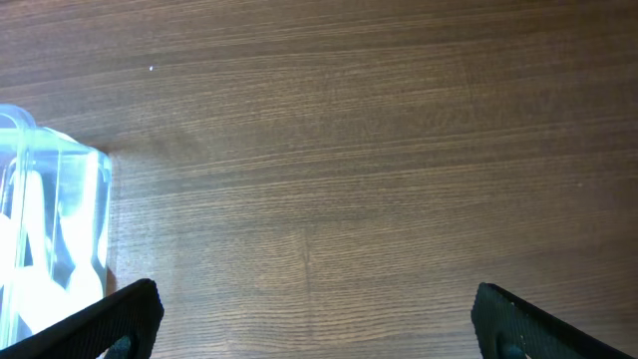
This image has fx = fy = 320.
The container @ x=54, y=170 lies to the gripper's left.
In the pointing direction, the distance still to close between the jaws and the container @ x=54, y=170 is 8in.
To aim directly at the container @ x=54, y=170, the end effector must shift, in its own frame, down.
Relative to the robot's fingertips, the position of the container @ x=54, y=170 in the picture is higher.
